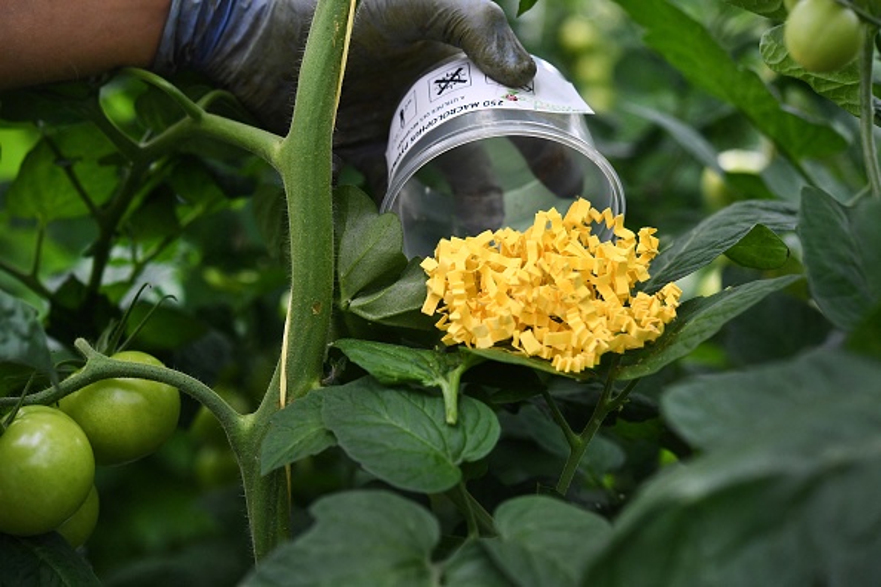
Input: Quick one: depth of the hairy plant stem located at <589, 427>? (in mm) No need to be exact. Tell me briefly.
Output: Estimated at 587 millimetres.
Input: Give an estimate of the overall length of the pile of yellow flakes. (in mm) No need to be exact. Tell me briefly.
Output: It's 95 millimetres long.
Input: What's the transparent plastic container located at <491, 154>'s width? (in mm) No need to be exact. Tell me briefly.
Output: Probably around 98 millimetres.
Input: Please tell me the depth of the green tomato located at <125, 414> as seen from the camera. (in mm) No need to be exact. Tell me briefly.
Output: Approximately 608 millimetres.
Input: What's farther from the viewpoint: the transparent plastic container located at <491, 154> or the pile of yellow flakes? Tell me briefly.
Output: The transparent plastic container is more distant.
